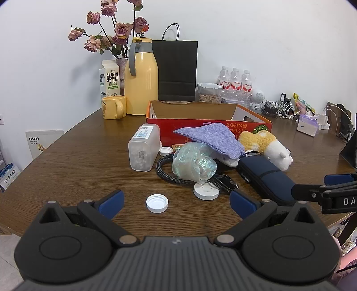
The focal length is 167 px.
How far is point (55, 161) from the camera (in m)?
0.309
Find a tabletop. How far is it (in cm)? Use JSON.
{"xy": [78, 161], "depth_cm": 31.6}
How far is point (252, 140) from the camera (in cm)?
34.2
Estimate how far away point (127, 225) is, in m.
0.193
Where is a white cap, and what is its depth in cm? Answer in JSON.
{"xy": [157, 203], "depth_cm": 21.9}
